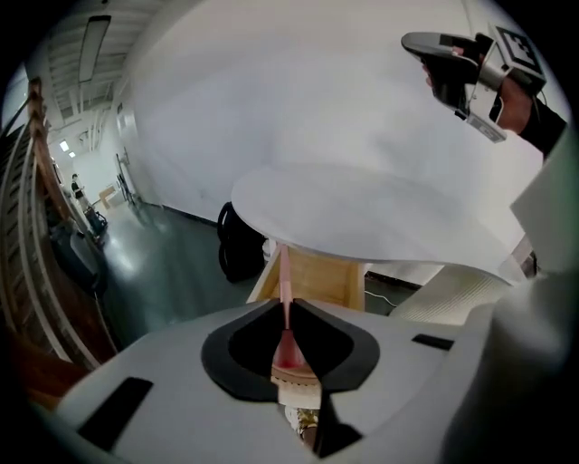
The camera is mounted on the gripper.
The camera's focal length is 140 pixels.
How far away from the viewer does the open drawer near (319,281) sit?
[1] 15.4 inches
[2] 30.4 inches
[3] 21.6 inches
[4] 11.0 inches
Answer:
[1]
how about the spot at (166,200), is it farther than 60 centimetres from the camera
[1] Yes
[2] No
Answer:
[1]
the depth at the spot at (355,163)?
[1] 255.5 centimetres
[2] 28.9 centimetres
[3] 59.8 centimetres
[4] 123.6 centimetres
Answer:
[3]
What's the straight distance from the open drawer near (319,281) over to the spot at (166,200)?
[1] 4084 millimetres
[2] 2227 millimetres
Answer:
[2]
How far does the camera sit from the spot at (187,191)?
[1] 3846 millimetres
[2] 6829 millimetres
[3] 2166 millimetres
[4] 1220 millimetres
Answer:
[4]
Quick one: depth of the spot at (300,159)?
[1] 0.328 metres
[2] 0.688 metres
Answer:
[2]
